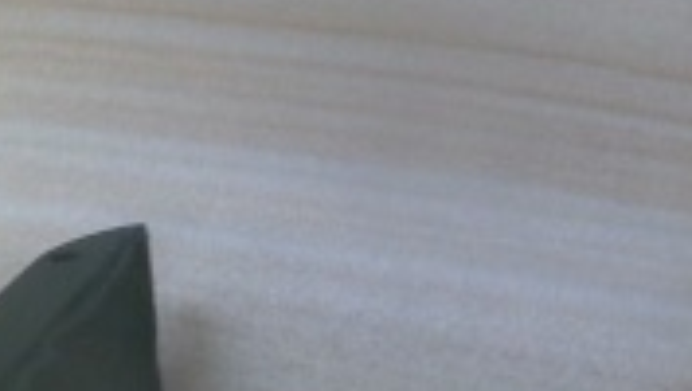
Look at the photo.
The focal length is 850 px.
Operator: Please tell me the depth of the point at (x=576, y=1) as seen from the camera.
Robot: I'd say 5.0 inches.
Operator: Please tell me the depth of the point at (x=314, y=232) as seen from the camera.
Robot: I'd say 4.5 inches.
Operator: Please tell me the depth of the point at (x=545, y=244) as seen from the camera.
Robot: I'd say 4.4 inches.
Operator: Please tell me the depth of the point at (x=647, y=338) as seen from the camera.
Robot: I'd say 4.1 inches.
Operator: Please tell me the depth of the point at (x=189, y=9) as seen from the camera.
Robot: I'd say 5.1 inches.
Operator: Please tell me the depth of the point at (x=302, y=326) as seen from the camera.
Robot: I'd say 4.3 inches.
